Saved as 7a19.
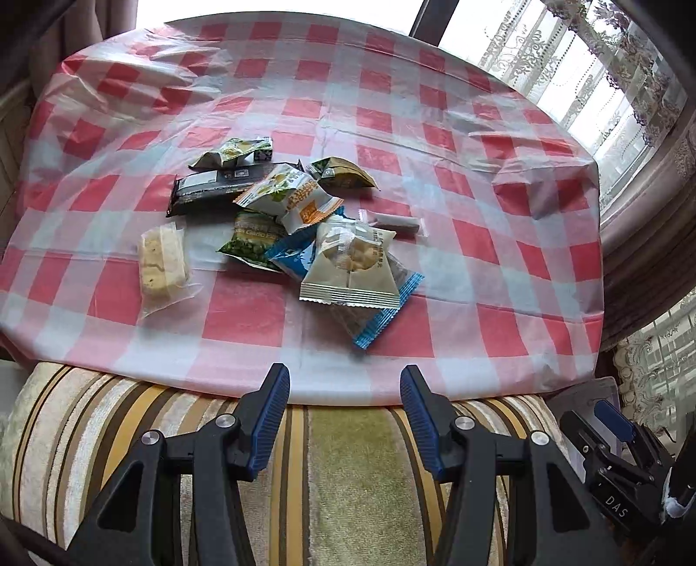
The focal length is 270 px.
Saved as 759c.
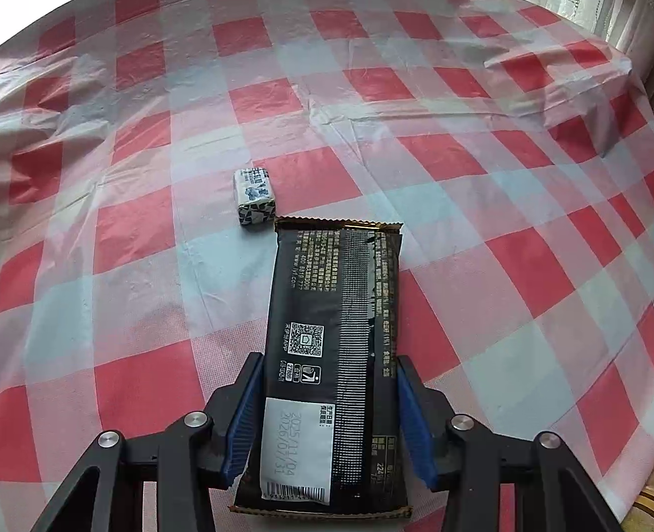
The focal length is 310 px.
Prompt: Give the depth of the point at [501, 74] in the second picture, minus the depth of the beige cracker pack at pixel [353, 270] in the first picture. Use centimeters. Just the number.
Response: 12.1

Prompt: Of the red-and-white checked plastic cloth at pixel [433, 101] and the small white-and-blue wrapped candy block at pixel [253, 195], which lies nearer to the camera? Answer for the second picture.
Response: small white-and-blue wrapped candy block

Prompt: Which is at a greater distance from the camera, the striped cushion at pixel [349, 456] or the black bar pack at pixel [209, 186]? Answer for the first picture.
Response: black bar pack

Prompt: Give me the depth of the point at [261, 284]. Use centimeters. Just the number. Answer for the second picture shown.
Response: 14.6

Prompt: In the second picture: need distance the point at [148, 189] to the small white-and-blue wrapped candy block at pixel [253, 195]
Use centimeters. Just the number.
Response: 8.6

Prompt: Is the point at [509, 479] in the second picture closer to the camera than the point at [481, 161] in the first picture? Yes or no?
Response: yes

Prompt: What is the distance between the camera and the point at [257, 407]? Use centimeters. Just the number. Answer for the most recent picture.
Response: 9.7

